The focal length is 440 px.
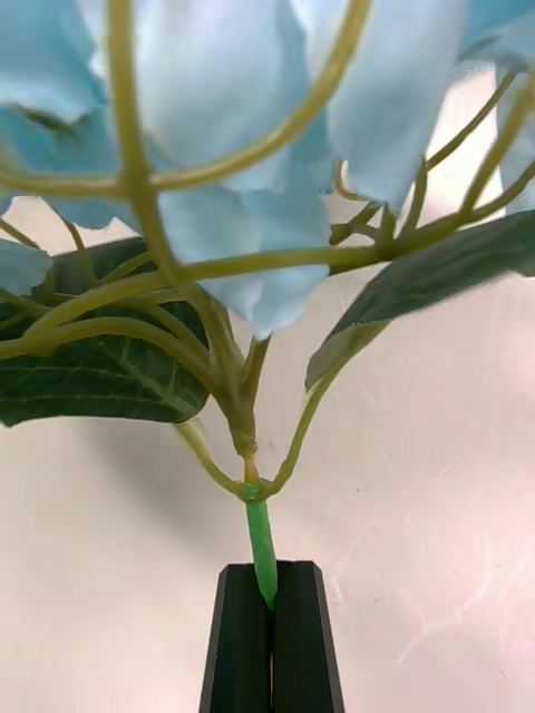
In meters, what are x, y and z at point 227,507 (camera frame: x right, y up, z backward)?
(-0.014, -0.063, -0.185)

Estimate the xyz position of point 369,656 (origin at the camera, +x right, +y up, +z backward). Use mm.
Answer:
(45, -125, -181)

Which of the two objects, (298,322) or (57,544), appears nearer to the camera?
(298,322)

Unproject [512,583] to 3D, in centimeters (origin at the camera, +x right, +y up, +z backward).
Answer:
(9.4, -8.5, -16.3)

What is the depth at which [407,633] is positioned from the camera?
175mm

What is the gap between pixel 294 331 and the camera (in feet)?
0.548

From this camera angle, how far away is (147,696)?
0.211m

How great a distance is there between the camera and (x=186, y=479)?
0.188 metres

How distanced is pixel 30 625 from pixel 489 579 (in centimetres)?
21.9

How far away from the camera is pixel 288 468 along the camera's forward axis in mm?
174

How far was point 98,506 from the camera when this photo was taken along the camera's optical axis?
20.0 cm

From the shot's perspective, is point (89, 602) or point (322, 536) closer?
point (322, 536)

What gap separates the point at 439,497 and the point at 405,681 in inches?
3.26

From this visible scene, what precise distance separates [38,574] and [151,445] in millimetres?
97

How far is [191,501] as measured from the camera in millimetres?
189

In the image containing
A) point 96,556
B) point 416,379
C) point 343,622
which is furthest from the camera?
point 96,556

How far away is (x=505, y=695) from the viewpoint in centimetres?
17.0

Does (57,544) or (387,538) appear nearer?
(387,538)

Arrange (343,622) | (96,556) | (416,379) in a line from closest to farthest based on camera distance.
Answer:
1. (416,379)
2. (343,622)
3. (96,556)

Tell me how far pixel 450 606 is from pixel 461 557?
0.022m

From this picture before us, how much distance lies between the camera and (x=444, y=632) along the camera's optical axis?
0.172 metres

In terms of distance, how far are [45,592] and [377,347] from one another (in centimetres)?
20.0

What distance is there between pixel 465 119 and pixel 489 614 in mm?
180
